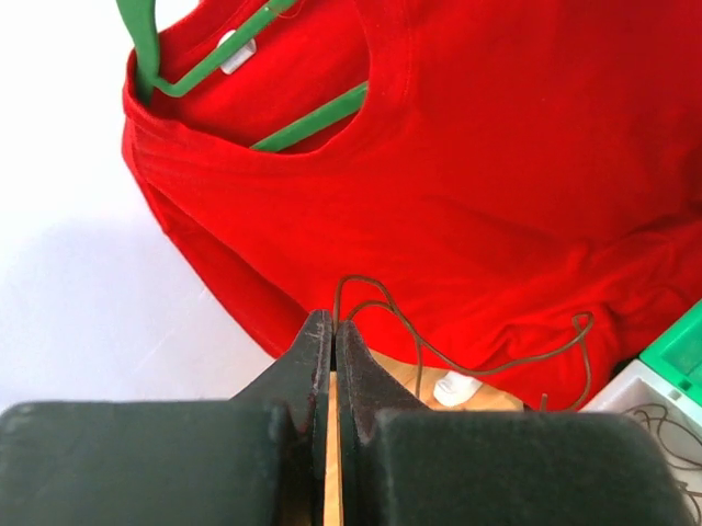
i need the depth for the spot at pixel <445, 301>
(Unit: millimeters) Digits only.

479

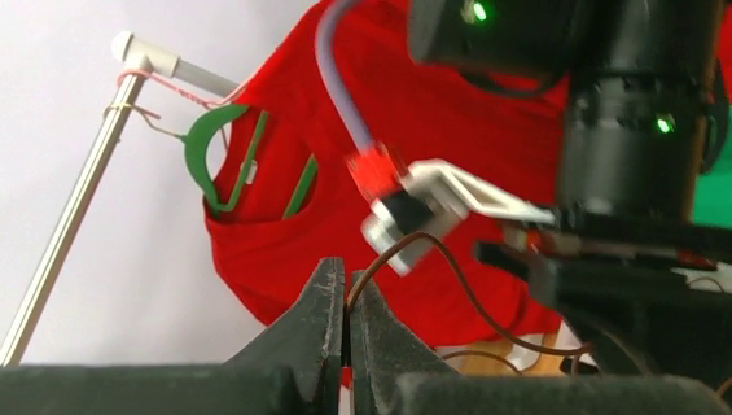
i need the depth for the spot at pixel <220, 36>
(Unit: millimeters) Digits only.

730

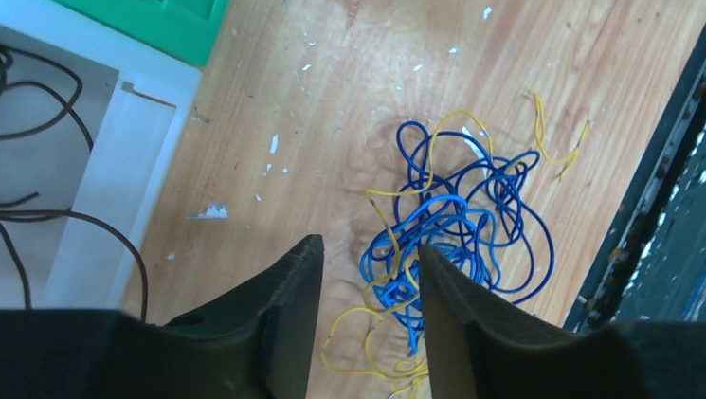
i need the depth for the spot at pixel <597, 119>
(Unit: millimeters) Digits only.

233

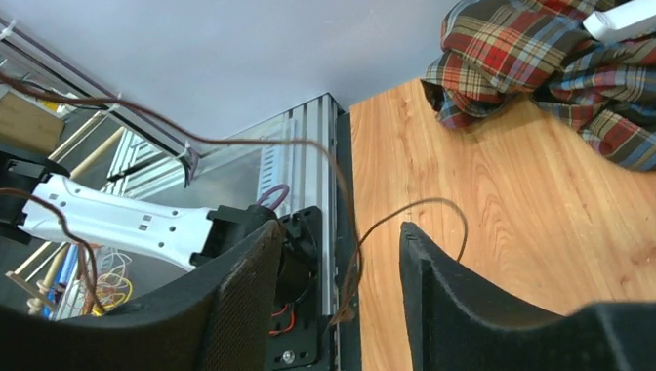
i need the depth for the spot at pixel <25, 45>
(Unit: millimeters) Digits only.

593

